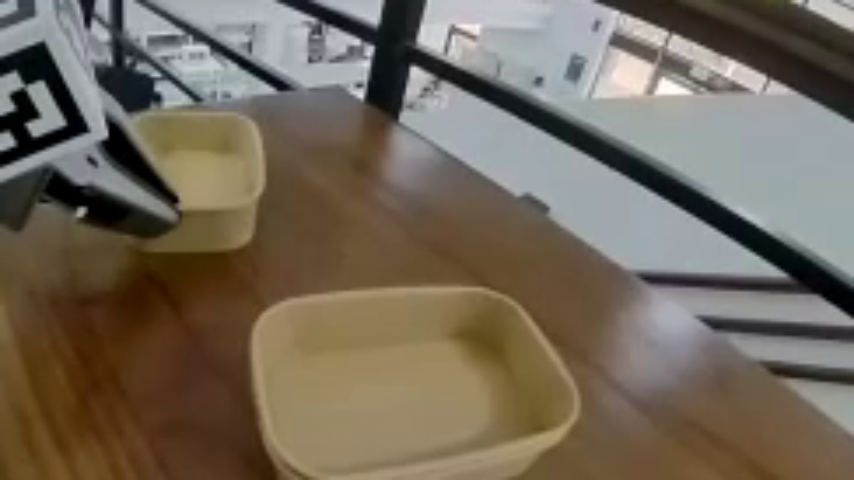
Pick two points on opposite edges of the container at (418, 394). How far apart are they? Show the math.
Real size ~ 18.0 cm
Opposite edges: (261, 425), (553, 352)
Size in pixels = sqrt((553 - 261)**2 + (425 - 352)**2) = 301 px
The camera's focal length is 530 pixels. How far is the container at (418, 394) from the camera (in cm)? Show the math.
Depth = focal length * real size / size in pixels = 530 * 18.0 / 301 = 31.7 cm
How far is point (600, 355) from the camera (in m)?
0.398
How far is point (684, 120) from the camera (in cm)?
197.0
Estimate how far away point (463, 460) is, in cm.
25.0
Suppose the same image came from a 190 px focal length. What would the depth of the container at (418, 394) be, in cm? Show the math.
Depth = focal length * real size / size in pixels = 190 * 18.0 / 301 = 11.4 cm
